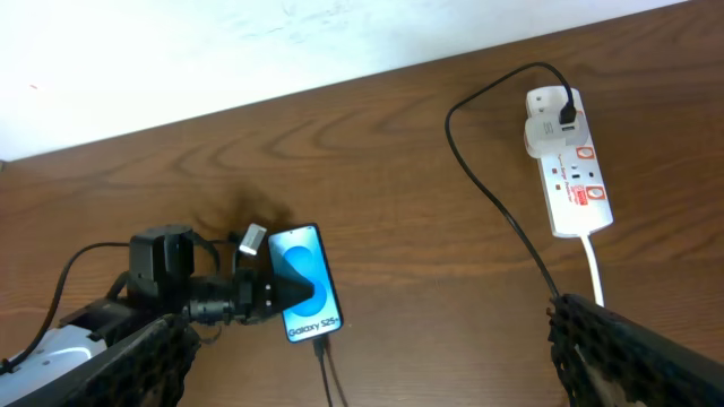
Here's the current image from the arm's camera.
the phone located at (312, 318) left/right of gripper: Left
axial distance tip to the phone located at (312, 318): 32 centimeters
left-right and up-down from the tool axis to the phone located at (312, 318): Left 7 centimeters and down 29 centimeters
